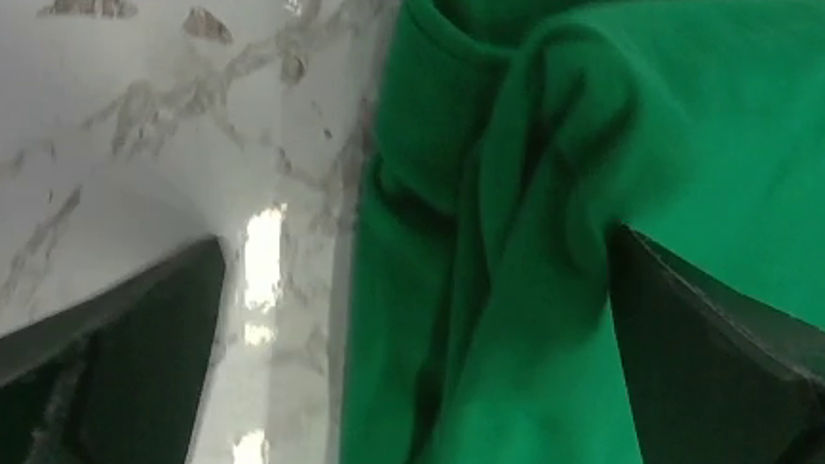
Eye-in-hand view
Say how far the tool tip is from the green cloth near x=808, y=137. about 108mm
